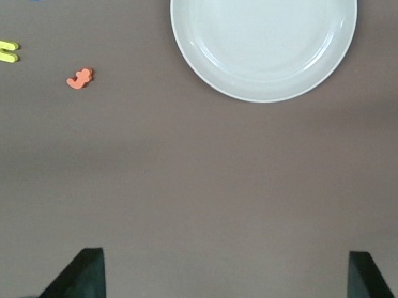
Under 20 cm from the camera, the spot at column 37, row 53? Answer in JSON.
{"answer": false}
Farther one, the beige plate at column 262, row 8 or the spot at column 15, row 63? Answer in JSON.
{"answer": "spot at column 15, row 63"}
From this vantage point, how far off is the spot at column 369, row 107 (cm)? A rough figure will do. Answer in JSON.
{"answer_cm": 47}
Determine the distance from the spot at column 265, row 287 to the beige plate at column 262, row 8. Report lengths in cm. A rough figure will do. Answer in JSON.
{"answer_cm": 40}
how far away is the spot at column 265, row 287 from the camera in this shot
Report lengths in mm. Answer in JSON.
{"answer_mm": 614}
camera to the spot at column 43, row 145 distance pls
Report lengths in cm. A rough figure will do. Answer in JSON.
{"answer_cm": 56}
